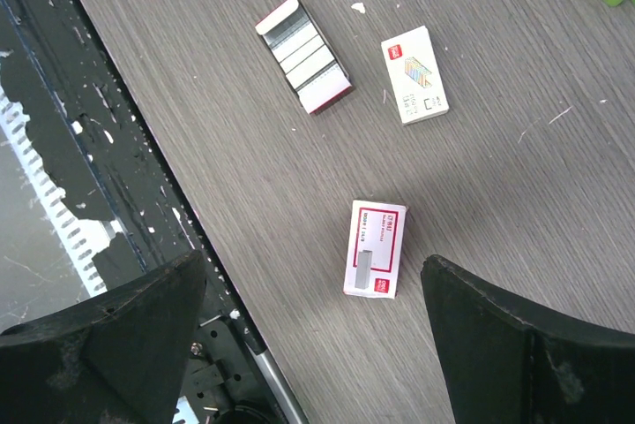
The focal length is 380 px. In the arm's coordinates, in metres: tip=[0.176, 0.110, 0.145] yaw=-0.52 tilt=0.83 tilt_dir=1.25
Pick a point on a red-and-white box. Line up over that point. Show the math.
Red-and-white box: at (377, 220)
Where the gripper would land: (351, 232)
Offset right in the picture ≈ 0.018 m
Offset up in the picture ≈ 0.008 m
Picture right, in the arm's axes = (cos(yaw), sin(yaw)) = (cos(-0.52), sin(-0.52)) = (0.868, -0.497)
Picture up, in the arm's axes = (-sin(yaw), cos(yaw)) = (0.497, 0.868)
Move = offset right * picture right + offset up * picture up = 0.018 * (0.868, -0.497) + 0.008 * (0.497, 0.868) = (0.020, -0.002) m
Target = tip + move = (0.176, 0.110) + (0.020, -0.002) = (0.196, 0.108) m
Length of the move = sqrt(0.020^2 + (-0.002)^2) = 0.02010 m
Already lined up (within 0.02 m)? 0.02010 >= 0.02, so no
